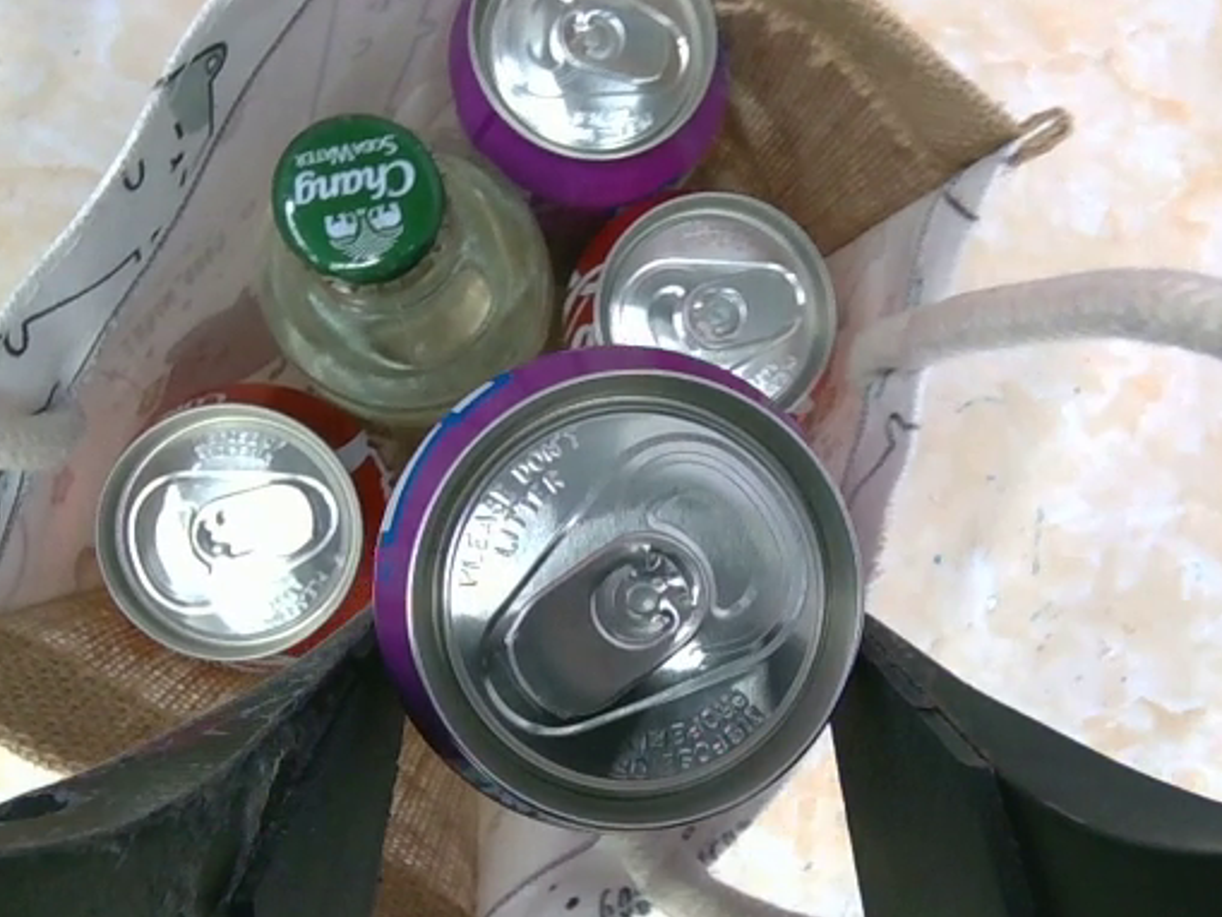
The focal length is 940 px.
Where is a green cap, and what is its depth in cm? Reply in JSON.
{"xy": [356, 183], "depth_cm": 14.5}
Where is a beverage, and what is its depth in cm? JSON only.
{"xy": [618, 562], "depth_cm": 11.4}
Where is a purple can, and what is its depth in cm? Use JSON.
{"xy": [586, 63], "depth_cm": 20.4}
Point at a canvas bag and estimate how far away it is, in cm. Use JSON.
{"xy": [853, 130], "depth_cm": 21.2}
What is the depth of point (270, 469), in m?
0.195
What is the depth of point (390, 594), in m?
0.114
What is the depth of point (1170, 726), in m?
0.352
